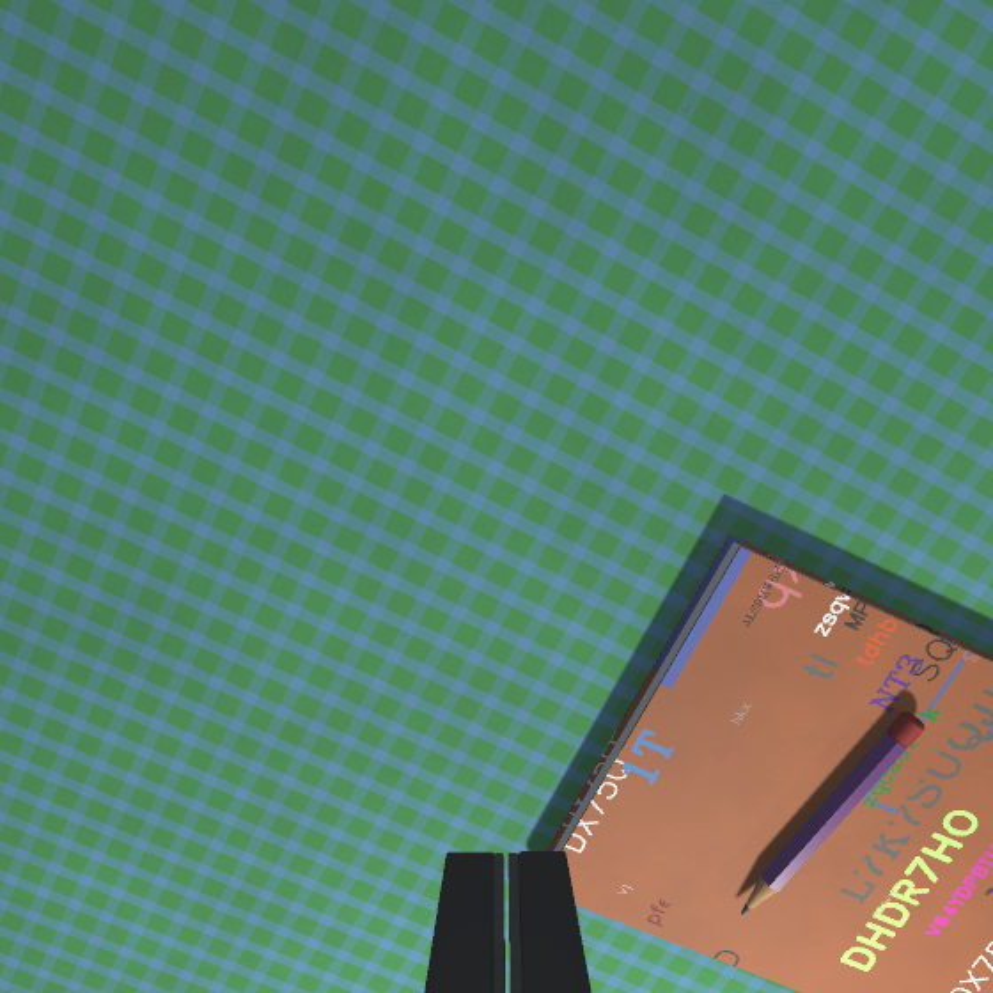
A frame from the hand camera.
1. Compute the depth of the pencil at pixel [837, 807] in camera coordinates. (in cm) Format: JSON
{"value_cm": 24.5}
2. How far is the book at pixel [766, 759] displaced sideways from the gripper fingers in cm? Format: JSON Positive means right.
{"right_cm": 8.6}
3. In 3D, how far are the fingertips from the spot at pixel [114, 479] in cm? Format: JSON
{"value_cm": 17.8}
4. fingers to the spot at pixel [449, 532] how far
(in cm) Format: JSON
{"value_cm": 13.2}
